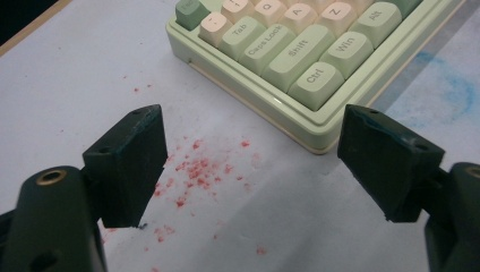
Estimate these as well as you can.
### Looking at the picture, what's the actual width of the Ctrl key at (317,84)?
approximately 0.9 inches

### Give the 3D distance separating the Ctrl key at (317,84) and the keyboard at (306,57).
approximately 0.7 inches

